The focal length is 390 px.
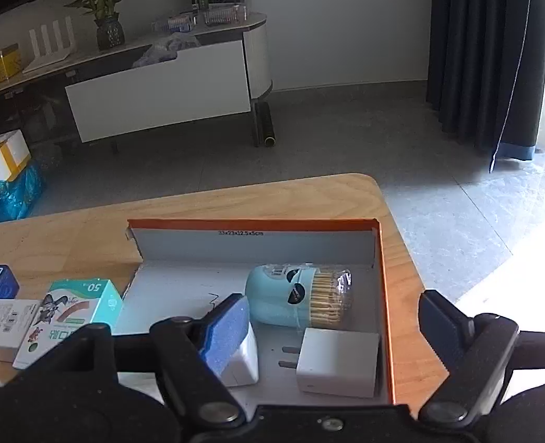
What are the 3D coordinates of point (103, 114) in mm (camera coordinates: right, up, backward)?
(-544, 328, -1123)

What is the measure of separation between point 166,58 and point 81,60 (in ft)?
1.197

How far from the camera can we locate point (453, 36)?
42.77 inches

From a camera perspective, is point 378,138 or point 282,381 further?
point 378,138

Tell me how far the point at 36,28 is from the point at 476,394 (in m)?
1.794

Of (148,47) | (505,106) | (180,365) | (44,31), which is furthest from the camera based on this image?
(44,31)

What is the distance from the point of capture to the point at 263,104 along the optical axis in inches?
60.60

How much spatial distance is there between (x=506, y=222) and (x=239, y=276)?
2.755ft

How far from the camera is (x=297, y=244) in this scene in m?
0.318

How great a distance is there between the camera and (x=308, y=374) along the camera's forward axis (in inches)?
8.82

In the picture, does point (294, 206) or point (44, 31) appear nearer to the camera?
point (294, 206)

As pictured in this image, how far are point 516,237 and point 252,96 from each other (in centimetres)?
86.2

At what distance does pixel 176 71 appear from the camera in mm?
1060

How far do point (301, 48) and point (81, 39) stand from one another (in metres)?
0.908

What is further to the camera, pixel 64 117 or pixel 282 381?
pixel 64 117

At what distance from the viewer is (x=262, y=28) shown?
1.184m

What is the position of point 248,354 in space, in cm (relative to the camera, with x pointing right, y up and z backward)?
(-1.6, -8.1, -22.8)

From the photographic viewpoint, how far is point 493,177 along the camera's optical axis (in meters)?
1.041

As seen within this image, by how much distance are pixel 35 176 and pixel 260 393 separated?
4.508 ft

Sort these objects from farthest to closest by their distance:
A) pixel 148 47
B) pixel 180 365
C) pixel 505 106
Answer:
pixel 148 47
pixel 505 106
pixel 180 365

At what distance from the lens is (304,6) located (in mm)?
1341

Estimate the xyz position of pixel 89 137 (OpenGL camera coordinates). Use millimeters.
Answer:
(-616, 266, -1173)

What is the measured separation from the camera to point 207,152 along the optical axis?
1.364 m
